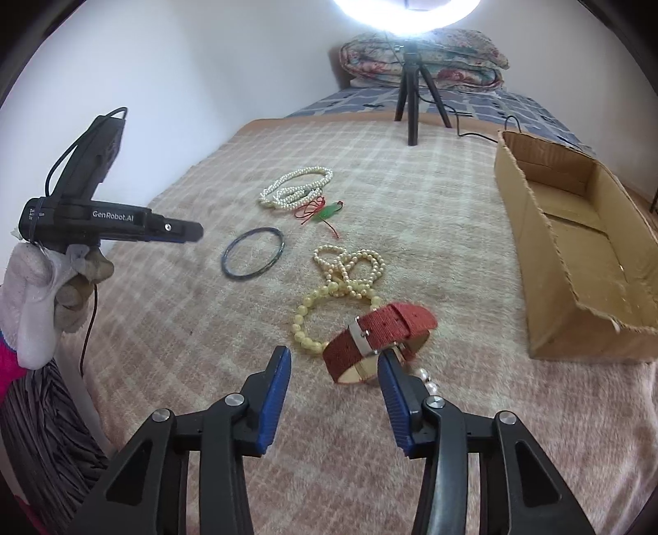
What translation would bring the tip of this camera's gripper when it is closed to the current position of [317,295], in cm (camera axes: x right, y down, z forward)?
(-1.1, -3.0, 6.0)

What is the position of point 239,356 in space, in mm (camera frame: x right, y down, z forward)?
(-68, 53, 176)

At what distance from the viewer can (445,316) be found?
0.163m

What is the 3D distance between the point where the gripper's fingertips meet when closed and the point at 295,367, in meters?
0.046

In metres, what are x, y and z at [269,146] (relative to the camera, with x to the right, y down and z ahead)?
(-0.126, -0.285, 0.452)

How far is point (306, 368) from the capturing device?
16.1cm

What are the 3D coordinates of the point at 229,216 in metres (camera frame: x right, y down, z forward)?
(-0.132, -0.090, 0.301)

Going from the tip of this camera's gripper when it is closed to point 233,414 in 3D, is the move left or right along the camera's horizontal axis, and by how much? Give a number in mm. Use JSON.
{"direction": "left", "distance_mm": 30}

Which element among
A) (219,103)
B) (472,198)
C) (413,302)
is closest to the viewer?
(413,302)

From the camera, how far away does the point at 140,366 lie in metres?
0.187

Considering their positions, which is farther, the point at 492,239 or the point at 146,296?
the point at 146,296

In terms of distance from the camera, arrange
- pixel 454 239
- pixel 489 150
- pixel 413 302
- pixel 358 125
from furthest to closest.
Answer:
pixel 358 125 → pixel 489 150 → pixel 454 239 → pixel 413 302

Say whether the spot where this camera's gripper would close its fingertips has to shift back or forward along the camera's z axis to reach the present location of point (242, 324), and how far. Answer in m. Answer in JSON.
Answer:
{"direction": "forward", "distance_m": 0.065}

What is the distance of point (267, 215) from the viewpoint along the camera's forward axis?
0.931 ft

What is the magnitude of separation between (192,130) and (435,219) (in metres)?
0.594

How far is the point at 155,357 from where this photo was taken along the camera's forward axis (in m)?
0.190

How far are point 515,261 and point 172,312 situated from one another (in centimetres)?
32.5

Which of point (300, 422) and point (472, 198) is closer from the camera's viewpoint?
point (300, 422)

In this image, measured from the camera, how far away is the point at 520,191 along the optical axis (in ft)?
0.507

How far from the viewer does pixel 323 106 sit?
733 millimetres

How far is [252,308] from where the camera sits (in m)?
0.202

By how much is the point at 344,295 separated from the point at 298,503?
0.490ft

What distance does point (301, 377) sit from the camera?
0.517ft

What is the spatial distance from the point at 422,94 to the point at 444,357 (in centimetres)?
96.0

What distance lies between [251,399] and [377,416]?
8.8 centimetres

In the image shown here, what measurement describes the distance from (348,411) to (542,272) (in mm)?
150

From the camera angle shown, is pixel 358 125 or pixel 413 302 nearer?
pixel 413 302
